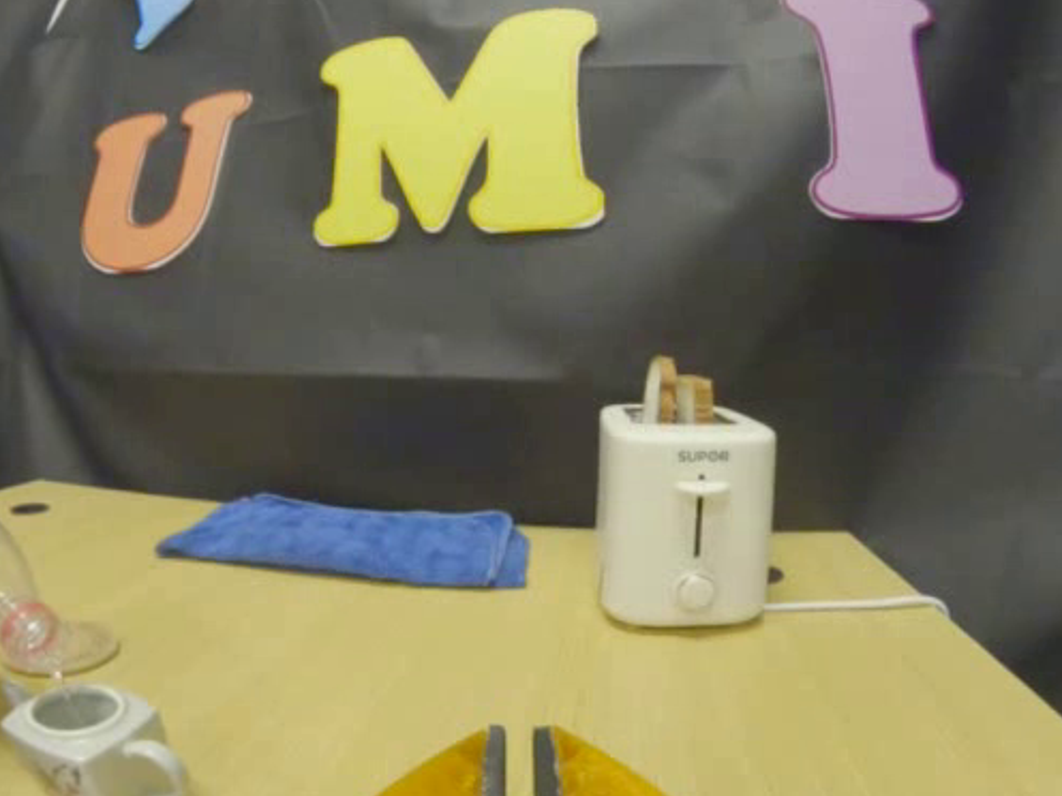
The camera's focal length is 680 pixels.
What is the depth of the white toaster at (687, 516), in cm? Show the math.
Real size ≈ 12.8 cm
Opposite edges: (596, 514), (771, 519)
Size in pixels = sqrt((771 - 596)^2 + (519 - 514)^2) = 175 px
Depth = focal length * real size / size in pixels = 680 * 12.8 / 175 = 49.7 cm
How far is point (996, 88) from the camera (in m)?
0.48
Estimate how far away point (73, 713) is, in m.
0.23
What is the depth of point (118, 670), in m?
0.36
